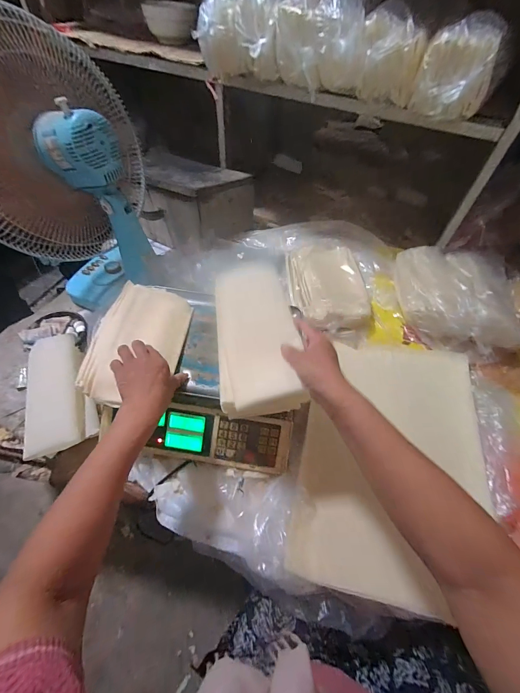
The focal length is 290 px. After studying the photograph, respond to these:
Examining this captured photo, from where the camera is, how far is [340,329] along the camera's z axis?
0.69 meters

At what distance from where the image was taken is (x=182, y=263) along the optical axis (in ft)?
2.62

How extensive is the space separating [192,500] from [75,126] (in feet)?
2.14

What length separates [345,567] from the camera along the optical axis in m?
0.44

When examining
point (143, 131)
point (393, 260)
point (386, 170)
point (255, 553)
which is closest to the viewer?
point (255, 553)

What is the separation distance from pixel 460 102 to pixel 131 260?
78.6 cm

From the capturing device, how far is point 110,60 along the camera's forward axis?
36.28 inches

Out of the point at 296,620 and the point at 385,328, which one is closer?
the point at 296,620

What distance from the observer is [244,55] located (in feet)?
2.25

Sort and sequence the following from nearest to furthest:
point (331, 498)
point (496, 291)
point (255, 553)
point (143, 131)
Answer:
1. point (255, 553)
2. point (331, 498)
3. point (496, 291)
4. point (143, 131)

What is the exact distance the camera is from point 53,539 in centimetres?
26.8

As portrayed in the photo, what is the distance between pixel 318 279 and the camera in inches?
29.63

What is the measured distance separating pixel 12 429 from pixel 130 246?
0.45 metres

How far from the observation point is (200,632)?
739mm

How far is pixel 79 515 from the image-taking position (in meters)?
0.29

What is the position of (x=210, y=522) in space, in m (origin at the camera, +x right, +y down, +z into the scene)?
(-0.080, 0.286, 0.472)

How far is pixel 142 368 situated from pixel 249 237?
2.146ft

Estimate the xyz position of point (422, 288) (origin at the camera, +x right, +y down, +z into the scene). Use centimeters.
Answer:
(39.6, -14.0, 70.5)

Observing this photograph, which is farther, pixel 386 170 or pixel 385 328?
pixel 386 170

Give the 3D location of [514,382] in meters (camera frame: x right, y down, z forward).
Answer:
(0.563, 0.079, 0.642)

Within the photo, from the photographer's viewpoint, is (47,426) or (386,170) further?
(386,170)

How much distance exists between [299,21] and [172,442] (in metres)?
0.87

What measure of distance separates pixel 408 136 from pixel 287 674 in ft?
4.79
